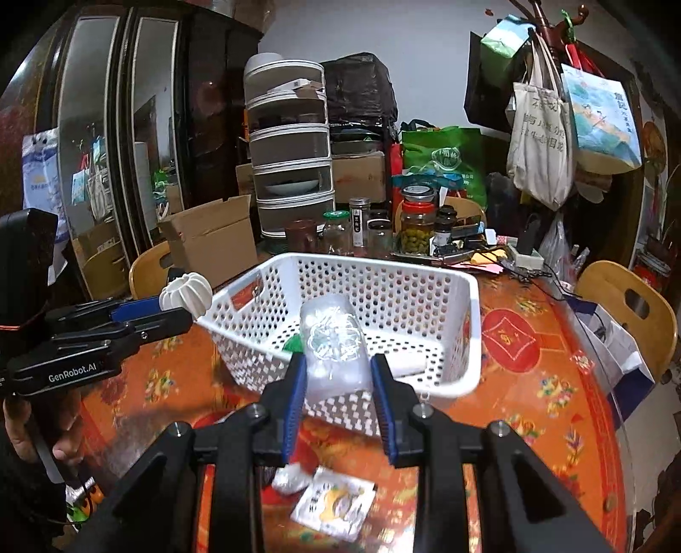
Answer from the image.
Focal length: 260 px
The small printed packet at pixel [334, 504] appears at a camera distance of 0.184 m.
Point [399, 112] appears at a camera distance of 1.130 m.
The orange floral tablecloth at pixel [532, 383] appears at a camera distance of 0.279 m.
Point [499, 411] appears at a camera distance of 0.257 m.
